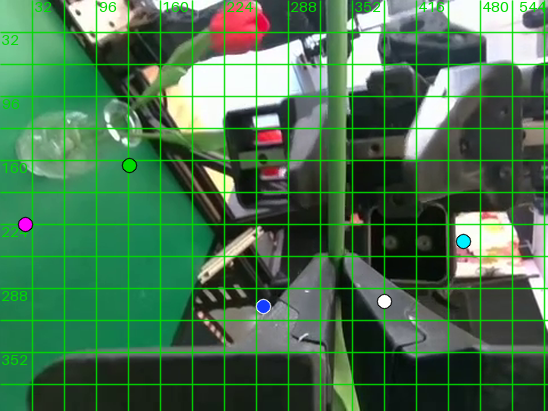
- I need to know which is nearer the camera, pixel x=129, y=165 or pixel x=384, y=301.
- pixel x=384, y=301
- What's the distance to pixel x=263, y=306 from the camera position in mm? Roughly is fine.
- 904 millimetres
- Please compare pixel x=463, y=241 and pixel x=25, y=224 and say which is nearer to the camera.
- pixel x=25, y=224
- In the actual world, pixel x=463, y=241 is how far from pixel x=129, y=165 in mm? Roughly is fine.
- 2331 millimetres
